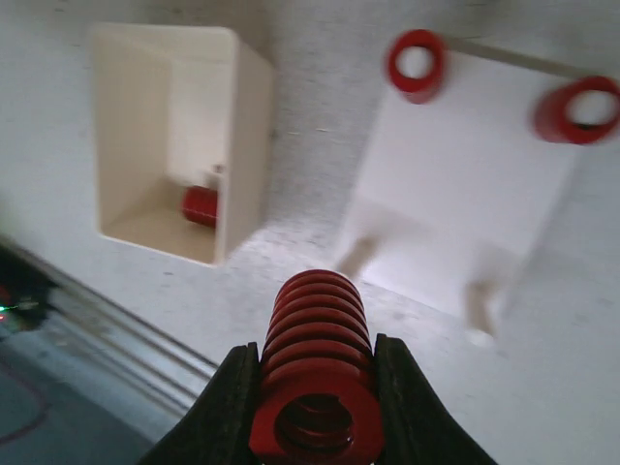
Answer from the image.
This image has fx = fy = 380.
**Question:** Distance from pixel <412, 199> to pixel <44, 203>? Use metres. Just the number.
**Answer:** 0.366

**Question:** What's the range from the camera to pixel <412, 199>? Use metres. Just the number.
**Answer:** 0.251

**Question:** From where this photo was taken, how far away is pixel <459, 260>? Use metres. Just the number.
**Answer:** 0.250

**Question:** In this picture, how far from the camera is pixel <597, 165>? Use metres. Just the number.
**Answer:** 0.225

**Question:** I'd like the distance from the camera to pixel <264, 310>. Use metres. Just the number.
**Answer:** 0.327

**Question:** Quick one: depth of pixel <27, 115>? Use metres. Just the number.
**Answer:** 0.363

